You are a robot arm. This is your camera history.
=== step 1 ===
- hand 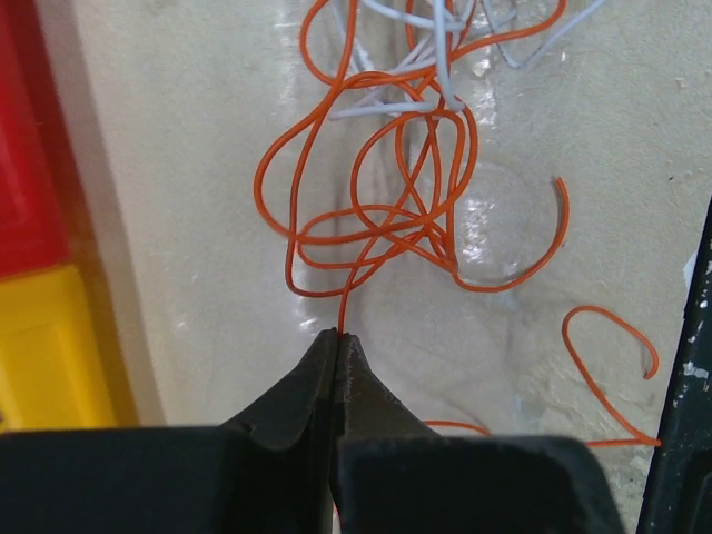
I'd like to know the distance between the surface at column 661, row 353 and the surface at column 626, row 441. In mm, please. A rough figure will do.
43 millimeters
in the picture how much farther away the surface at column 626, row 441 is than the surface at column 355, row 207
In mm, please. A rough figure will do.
30 millimeters
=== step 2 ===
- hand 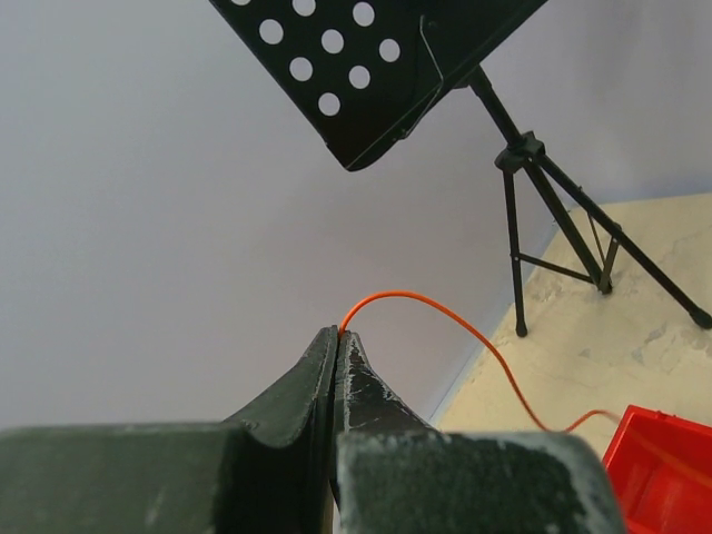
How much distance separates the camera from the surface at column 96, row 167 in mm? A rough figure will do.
513 millimeters
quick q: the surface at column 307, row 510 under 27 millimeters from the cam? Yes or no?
no
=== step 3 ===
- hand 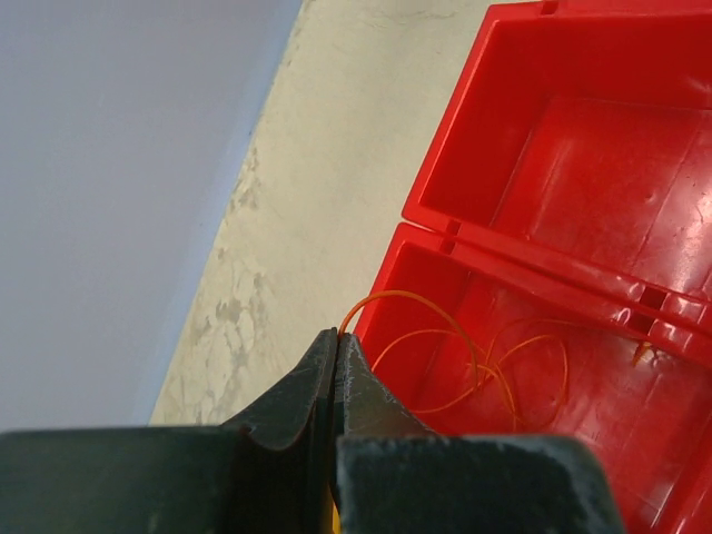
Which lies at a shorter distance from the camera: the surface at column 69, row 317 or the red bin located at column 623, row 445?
the red bin located at column 623, row 445
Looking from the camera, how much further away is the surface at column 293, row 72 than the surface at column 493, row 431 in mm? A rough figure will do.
203 millimeters
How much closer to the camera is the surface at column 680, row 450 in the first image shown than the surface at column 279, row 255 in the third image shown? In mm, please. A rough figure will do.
239 millimeters
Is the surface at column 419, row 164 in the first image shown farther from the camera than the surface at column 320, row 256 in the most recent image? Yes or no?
no
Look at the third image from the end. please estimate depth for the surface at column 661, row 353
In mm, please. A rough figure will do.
171 millimeters
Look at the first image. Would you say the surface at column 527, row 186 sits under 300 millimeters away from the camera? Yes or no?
yes
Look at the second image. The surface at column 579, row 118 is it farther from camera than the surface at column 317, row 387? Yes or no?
yes
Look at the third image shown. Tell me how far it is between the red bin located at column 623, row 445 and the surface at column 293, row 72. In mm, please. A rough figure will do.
439 millimeters
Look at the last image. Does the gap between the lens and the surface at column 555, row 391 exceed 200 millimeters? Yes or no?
yes
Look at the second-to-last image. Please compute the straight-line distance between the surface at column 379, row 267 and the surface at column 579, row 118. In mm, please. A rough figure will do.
452 millimeters
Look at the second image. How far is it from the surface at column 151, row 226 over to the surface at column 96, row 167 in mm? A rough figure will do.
91 millimeters
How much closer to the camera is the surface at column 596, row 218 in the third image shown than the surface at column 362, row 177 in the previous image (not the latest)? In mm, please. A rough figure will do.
445 millimeters
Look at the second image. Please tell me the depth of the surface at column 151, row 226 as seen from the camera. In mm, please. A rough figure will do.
547 millimeters
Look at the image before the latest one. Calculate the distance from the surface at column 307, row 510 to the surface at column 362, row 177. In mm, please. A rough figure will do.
652 millimeters
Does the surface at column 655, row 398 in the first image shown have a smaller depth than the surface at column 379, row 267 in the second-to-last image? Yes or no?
yes
